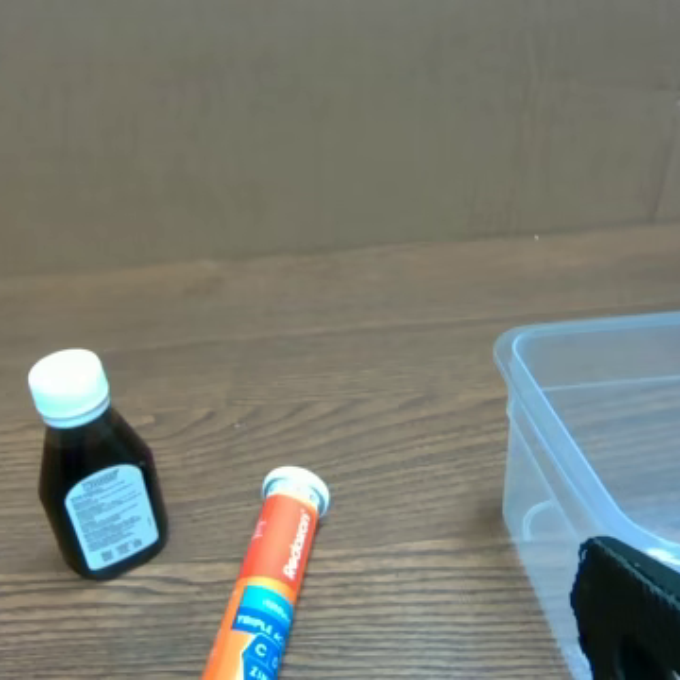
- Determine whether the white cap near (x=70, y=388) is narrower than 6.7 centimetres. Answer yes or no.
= Yes
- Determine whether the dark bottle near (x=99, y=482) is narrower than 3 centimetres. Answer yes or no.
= No
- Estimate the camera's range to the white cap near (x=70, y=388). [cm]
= 25.1
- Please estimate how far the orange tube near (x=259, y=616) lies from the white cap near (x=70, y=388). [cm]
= 11.9
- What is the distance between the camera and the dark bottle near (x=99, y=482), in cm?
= 26.7
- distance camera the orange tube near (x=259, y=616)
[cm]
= 24.0
